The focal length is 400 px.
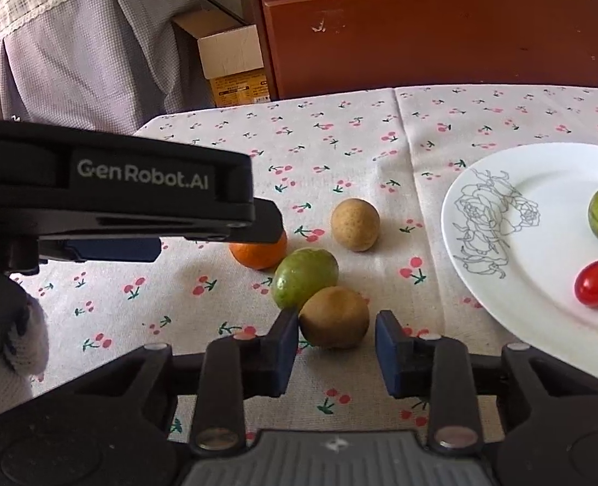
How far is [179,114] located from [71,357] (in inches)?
13.03

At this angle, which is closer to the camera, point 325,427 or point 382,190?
point 325,427

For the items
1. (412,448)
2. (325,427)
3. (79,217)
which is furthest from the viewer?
(325,427)

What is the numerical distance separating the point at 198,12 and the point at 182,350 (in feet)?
2.215

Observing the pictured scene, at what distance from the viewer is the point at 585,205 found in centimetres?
20.1

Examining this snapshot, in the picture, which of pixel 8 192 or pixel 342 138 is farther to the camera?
pixel 342 138

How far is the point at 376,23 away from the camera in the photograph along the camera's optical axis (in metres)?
0.382

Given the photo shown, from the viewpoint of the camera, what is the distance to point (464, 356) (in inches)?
3.25

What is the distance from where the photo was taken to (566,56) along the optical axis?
13.58 inches

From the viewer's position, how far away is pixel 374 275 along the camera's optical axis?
0.202 metres

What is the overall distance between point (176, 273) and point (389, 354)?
0.159 metres

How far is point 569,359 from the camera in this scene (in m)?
0.121

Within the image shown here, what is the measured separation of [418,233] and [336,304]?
94 mm

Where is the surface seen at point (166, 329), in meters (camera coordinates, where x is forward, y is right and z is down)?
(0.197, -0.068, 0.044)

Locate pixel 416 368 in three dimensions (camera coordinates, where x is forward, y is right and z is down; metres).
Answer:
(0.092, 0.028, 0.030)

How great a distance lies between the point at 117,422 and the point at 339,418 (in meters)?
0.101

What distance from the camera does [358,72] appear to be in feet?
1.378

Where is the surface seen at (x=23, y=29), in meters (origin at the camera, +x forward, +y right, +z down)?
(0.456, -0.435, -0.317)

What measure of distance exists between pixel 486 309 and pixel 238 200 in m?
0.106

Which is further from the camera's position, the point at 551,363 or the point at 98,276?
the point at 98,276

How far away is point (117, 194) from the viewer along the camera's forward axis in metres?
0.090

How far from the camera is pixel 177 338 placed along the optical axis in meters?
0.190

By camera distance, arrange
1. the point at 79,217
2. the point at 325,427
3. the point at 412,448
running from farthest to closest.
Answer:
the point at 325,427, the point at 79,217, the point at 412,448
